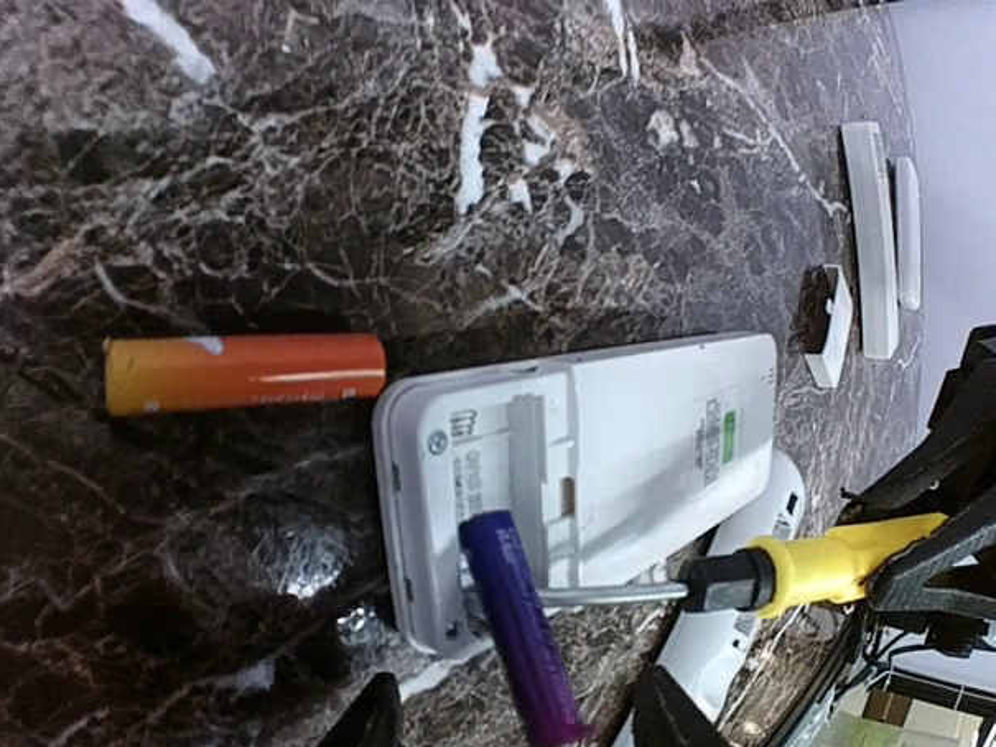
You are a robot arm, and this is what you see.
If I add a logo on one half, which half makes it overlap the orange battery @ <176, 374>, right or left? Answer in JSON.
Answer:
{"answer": "left"}
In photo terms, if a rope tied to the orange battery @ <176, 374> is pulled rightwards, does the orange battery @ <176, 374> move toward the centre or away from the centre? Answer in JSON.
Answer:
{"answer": "toward the centre"}
